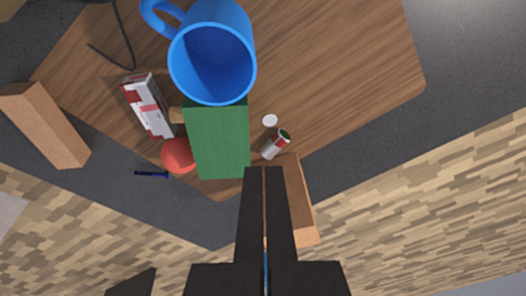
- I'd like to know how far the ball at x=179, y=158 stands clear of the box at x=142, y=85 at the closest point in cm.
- approx. 0.6 cm
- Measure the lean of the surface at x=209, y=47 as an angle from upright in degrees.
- approx. 90°
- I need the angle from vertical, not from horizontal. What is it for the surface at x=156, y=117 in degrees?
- approx. 90°
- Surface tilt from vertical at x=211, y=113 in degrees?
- approx. 90°
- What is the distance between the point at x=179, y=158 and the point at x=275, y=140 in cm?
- approx. 14.6 cm
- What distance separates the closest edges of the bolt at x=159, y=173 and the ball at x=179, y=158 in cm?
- approx. 4.6 cm
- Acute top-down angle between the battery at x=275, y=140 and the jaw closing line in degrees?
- approx. 52°
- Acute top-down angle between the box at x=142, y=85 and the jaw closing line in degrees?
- approx. 82°
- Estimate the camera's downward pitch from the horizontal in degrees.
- approx. 47°
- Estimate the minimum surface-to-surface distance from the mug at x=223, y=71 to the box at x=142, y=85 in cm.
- approx. 6.3 cm
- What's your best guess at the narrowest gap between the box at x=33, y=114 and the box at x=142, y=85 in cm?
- approx. 10.9 cm
